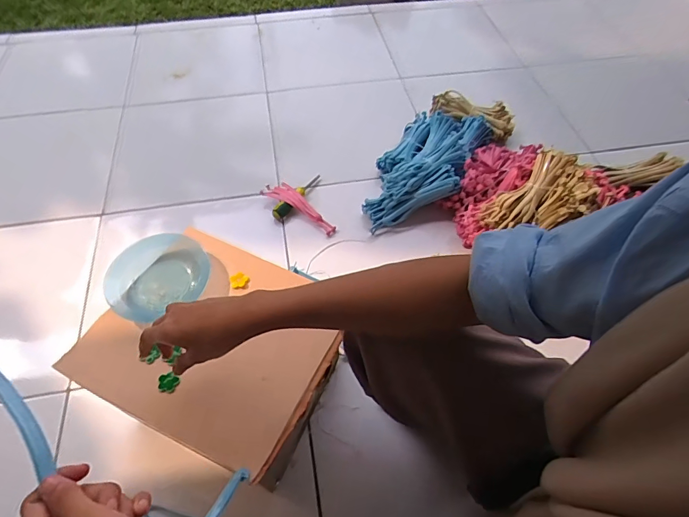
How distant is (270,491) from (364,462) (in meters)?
0.152

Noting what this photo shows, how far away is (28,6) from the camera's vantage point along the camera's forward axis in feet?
5.686

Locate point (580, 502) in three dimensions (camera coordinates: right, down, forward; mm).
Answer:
(130, 135, 233)

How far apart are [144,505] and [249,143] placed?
5.414 feet

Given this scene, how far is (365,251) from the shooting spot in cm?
88.1

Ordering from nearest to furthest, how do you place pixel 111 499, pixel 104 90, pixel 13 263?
pixel 111 499
pixel 13 263
pixel 104 90

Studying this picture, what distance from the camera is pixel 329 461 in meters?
0.668

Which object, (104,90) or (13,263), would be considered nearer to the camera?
(13,263)

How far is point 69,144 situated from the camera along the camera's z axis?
1.177m

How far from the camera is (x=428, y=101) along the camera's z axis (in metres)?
1.263

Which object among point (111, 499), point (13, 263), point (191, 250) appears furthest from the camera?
point (13, 263)

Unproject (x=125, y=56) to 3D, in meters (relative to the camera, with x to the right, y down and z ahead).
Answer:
(-0.710, -0.655, 1.364)

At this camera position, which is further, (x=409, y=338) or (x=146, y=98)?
(x=146, y=98)

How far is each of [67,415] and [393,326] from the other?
2.036ft

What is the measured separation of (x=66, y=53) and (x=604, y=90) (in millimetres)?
1689

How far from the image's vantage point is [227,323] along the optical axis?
14.77 inches

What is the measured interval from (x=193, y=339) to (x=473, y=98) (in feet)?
3.778

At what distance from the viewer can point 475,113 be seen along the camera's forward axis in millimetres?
1028

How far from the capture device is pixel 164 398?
474 mm

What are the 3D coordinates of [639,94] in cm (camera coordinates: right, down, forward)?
(94.5, -52.4, 135.0)

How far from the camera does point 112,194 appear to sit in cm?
188.5

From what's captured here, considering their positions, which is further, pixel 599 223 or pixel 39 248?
pixel 39 248

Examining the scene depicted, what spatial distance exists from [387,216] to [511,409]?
53.2cm
